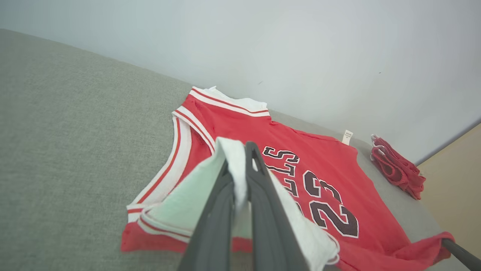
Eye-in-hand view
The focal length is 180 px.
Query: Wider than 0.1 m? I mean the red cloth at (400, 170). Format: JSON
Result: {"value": false}
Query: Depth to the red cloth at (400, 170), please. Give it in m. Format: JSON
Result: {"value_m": 0.446}
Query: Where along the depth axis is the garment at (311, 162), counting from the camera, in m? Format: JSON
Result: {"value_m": 0.333}
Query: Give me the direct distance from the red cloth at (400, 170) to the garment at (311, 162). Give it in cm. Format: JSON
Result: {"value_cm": 29.7}
